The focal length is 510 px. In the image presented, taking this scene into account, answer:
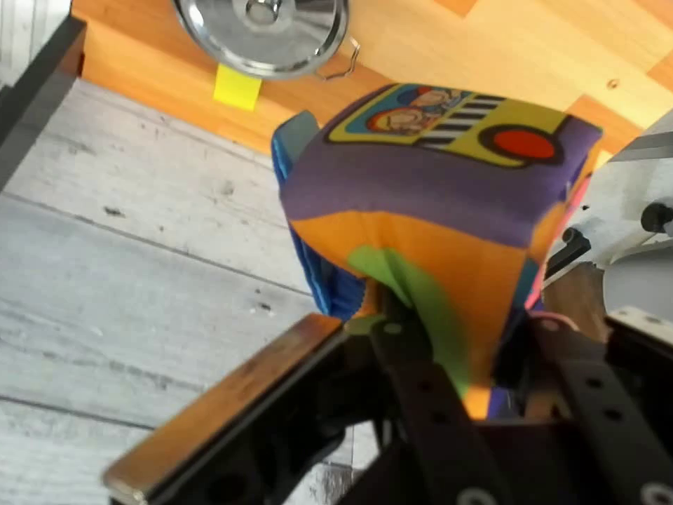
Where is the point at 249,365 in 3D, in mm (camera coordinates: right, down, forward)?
(-18, 24, 109)

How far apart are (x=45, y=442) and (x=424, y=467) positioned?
0.778ft

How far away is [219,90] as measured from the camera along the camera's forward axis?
388 millimetres

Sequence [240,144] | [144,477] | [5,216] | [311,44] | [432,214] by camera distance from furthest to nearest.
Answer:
[240,144] → [311,44] → [5,216] → [432,214] → [144,477]

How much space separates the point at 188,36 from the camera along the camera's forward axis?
363mm

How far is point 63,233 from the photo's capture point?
0.310m

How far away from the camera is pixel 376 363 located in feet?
0.384

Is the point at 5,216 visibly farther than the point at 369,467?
Yes

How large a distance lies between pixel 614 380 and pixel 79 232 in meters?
0.303

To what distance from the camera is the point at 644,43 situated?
0.380 metres

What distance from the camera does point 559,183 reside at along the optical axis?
119mm

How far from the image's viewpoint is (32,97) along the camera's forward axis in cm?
31.6

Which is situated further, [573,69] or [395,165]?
[573,69]

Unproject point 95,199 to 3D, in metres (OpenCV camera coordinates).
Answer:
(-0.151, -0.033, 0.333)

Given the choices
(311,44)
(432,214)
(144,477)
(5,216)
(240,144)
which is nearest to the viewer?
(144,477)

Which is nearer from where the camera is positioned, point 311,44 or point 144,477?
point 144,477

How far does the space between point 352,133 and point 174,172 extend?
25.7 cm

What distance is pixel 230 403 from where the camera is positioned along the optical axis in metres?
0.097

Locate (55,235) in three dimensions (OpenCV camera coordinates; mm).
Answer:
(-162, -10, 307)

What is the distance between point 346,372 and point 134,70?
0.341m

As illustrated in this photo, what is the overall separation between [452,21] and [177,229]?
0.253 m

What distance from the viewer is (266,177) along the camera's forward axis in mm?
419

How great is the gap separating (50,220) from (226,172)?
129mm
